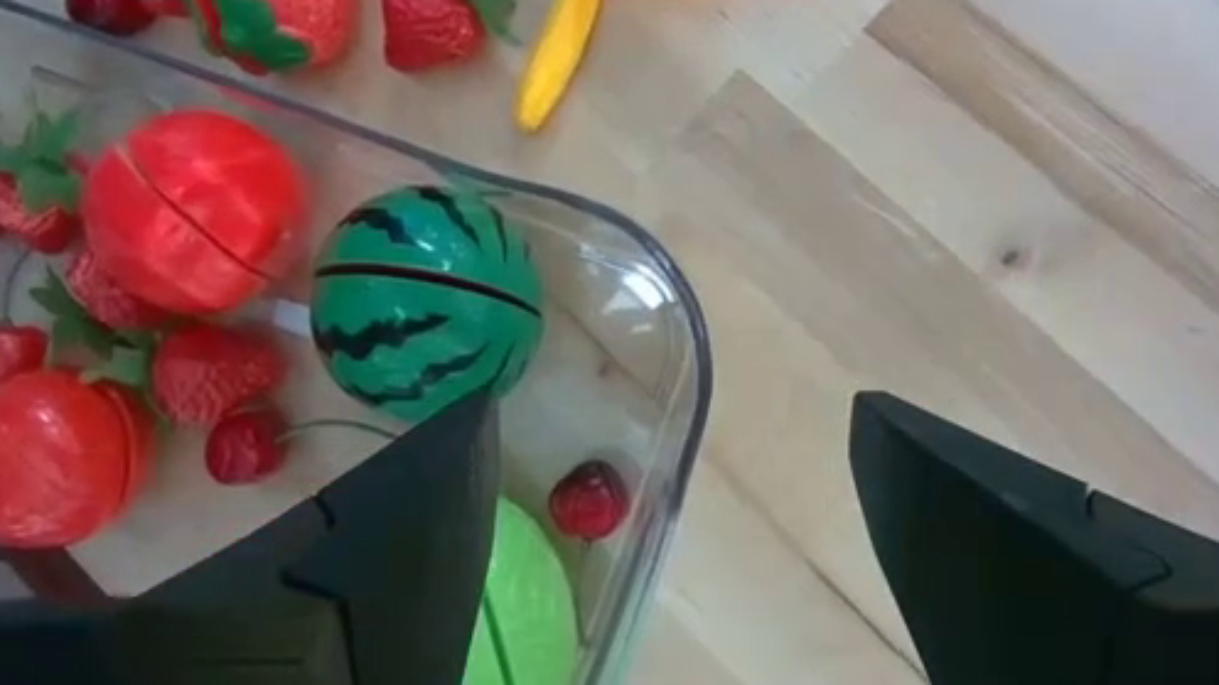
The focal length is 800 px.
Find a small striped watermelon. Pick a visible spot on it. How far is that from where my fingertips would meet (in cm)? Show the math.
Where the fingertips would meet: at (700, 425), depth: about 10.9 cm
Small striped watermelon: at (423, 276), depth: about 19.0 cm
Forward = object depth - fingertip depth = 19.0 - 10.9 = 8.1 cm
Right of the fingertips: about -5.8 cm
Down from the fingertips: about -2.2 cm
Straight-line distance = sqrt(forward^2 + right^2 + down^2) = sqrt(8.1^2 + (-5.8)^2 + (-2.2)^2) = 10.2 cm
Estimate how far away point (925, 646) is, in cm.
8.8
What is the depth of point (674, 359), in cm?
24.0
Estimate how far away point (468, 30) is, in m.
0.23
